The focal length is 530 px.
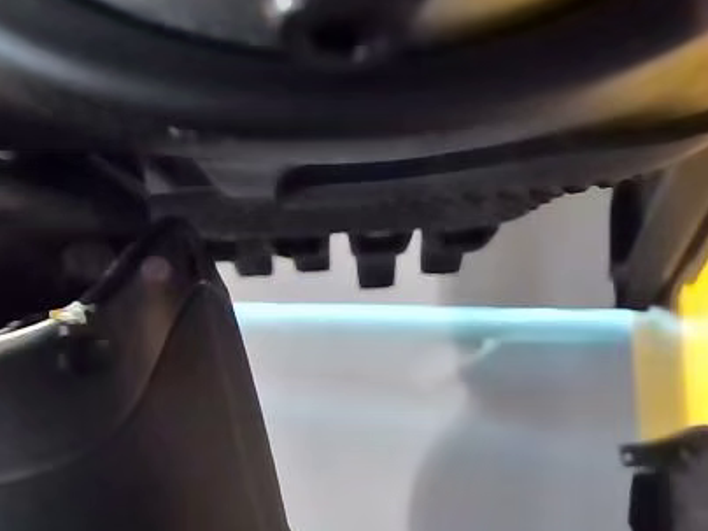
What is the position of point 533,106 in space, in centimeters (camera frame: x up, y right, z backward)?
(1.9, 2.1, -6.9)

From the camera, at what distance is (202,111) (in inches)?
2.54

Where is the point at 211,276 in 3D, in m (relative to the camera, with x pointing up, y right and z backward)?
(-0.001, -0.020, -0.072)

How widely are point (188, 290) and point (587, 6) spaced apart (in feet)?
0.190

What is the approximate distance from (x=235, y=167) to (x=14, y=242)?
0.103ft

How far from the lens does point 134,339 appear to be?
0.182 ft

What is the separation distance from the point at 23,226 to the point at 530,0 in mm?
68

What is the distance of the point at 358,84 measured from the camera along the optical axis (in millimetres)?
66

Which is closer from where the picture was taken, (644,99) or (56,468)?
(56,468)

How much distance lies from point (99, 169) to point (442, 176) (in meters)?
0.047

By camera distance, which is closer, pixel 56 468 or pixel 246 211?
pixel 56 468

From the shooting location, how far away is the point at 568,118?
0.071m

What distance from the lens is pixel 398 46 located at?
2.57 inches

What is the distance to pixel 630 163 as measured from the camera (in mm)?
78

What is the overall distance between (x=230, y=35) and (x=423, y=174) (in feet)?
0.099

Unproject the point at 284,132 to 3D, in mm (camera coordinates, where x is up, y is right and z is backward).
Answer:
(17, -9, -67)

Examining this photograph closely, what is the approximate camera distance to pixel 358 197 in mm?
77

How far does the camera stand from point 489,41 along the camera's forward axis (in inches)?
2.66

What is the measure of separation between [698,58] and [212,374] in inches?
2.79

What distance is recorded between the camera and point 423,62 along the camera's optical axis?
2.62 inches
